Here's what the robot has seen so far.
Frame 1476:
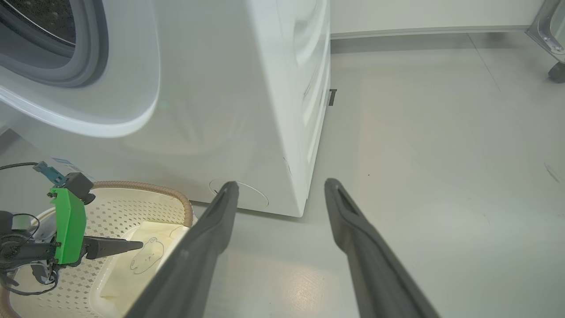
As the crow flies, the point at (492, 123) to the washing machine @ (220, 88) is 62.2 centimeters.
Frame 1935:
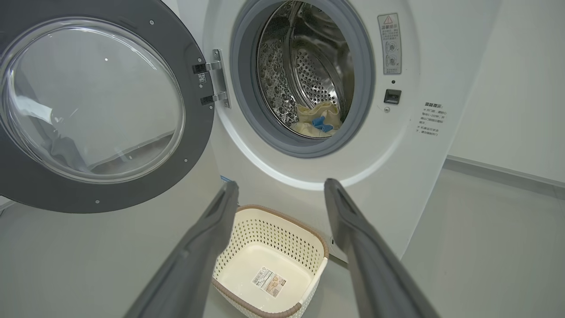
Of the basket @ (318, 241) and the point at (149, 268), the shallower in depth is the basket @ (318, 241).
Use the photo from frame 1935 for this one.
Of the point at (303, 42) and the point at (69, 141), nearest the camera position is the point at (69, 141).
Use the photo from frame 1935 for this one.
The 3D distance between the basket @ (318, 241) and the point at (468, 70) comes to 41.9 centimeters.
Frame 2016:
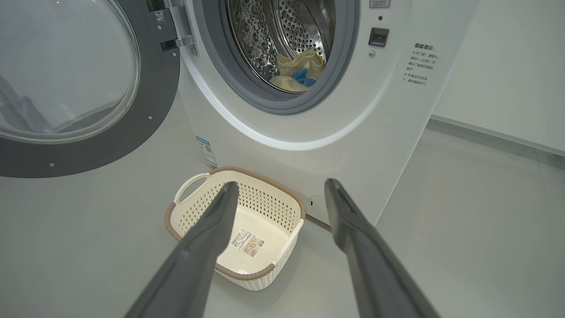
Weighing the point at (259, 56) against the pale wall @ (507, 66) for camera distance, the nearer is the point at (259, 56).
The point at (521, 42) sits 61.5 centimeters from the camera.
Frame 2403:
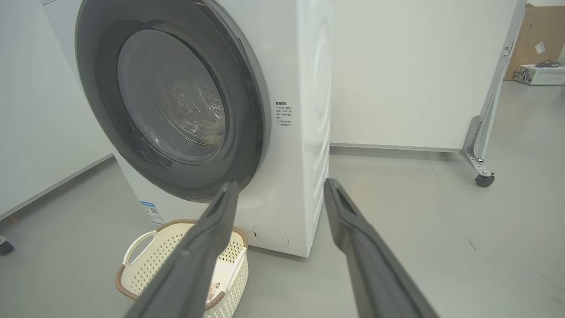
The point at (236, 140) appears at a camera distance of 44.8 centimeters.
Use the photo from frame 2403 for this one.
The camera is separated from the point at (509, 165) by 94.7 centimeters.
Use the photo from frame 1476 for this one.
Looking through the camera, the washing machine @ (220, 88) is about 19.4 centimeters away.
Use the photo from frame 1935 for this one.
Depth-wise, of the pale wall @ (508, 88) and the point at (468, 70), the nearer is the point at (468, 70).
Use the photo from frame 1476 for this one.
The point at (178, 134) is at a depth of 27.3 centimeters.
